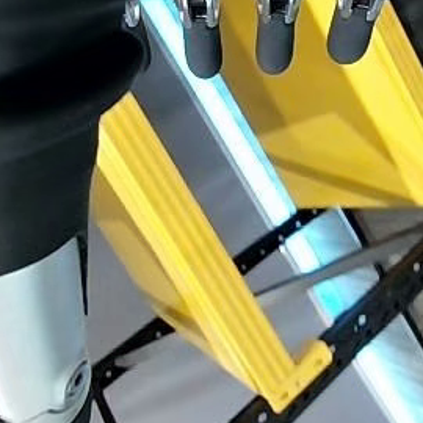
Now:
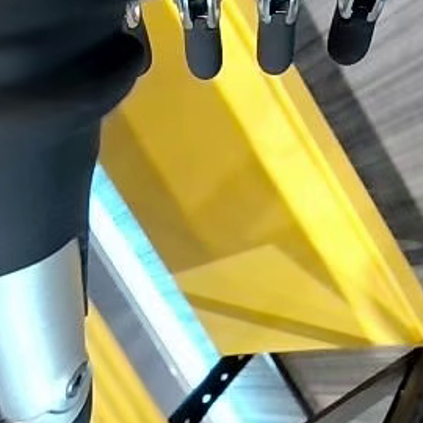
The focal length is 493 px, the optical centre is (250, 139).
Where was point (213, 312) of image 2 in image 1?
[290, 171]
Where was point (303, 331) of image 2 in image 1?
[361, 190]
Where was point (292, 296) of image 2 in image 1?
[353, 159]
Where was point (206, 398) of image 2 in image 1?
[280, 237]
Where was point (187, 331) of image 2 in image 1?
[277, 190]
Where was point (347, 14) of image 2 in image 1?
on the gripper
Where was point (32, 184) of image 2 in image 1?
on the gripper
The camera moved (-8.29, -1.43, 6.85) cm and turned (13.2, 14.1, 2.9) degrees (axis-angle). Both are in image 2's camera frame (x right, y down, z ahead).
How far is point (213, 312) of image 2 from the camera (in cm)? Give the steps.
Same point in image 1: (290, 171)
Lens distortion: small
Corrected for the turn = (290, 171) rotated by (-13.2, -14.1, -2.9) degrees = (171, 291)
Disparity in x = 171 - 213 = -42 px
Pixels from centre = 171 - 250 = -79 px
Depth = (focal length * move right - pixels from centre * move ahead) / disparity = (493 * (-8.29) - (-79) * 6.85) / (-42) = (-4086.97 - (-541.15)) / (-42) = -3545.82 / (-42) = 84.4 cm
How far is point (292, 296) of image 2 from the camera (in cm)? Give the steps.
Same point in image 1: (353, 159)
Lens distortion: small
Corrected for the turn = (353, 159) rotated by (-13.2, -14.1, -2.9) degrees = (235, 272)
Disparity in x = 235 - 292 = -57 px
Pixels from centre = 235 - 250 = -15 px
Depth = (focal length * move right - pixels from centre * move ahead) / disparity = (493 * (-8.29) - (-15) * 6.85) / (-57) = (-4086.97 - (-102.75)) / (-57) = -3984.22 / (-57) = 69.9 cm
